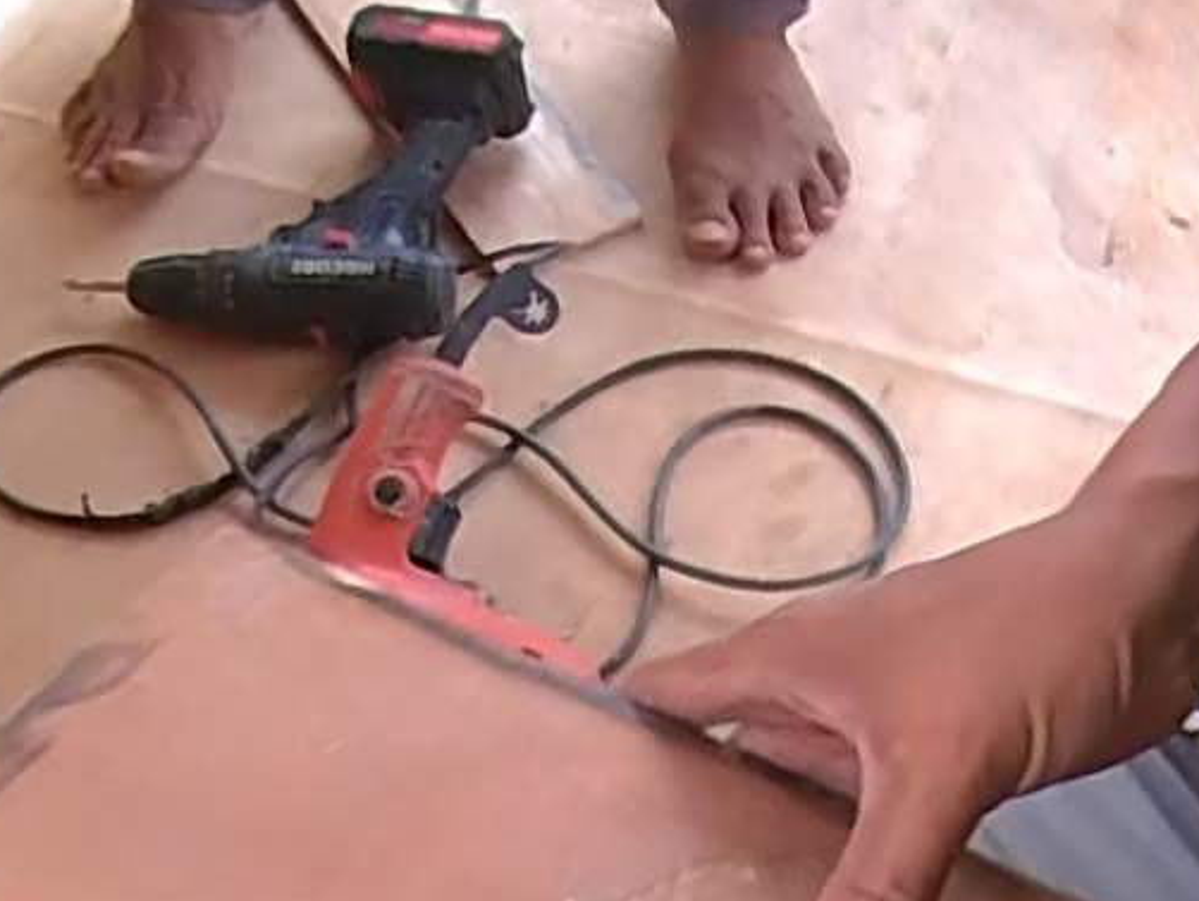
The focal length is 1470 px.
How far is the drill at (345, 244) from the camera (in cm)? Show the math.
Opposite edges: (507, 23), (227, 339)
True size ≈ 24.3 cm
Apparent size = √((507 - 227)² + (339 - 23)²) = 422 px
Distance from the camera = focal length × true size / apparent size = 1470 × 24.3 / 422 = 84.6 cm
